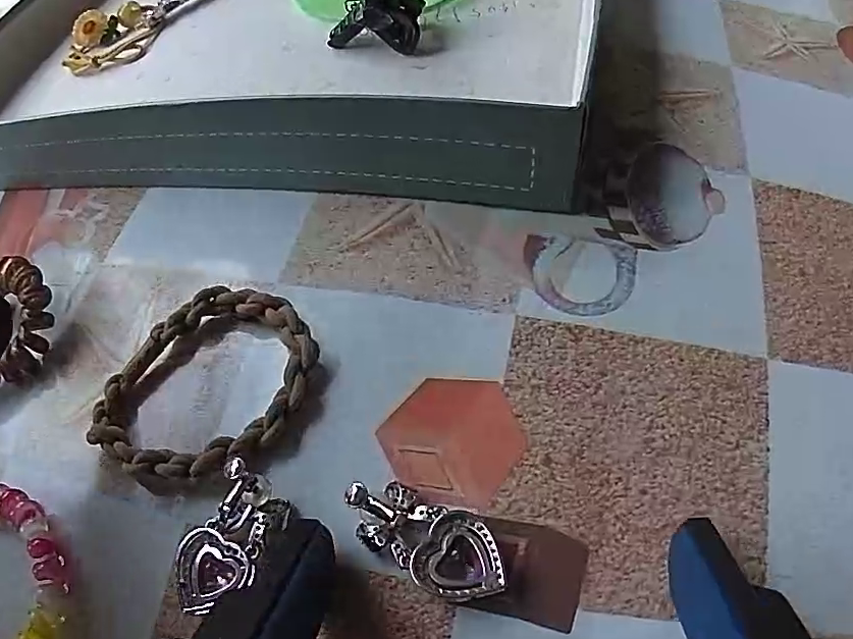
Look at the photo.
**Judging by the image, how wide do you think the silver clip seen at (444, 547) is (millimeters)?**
around 15 millimeters

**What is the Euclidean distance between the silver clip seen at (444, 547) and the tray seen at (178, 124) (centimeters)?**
around 13.6 centimeters

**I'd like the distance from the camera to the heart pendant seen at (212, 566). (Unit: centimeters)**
around 11.8 centimeters

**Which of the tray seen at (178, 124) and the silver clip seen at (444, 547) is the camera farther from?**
the tray

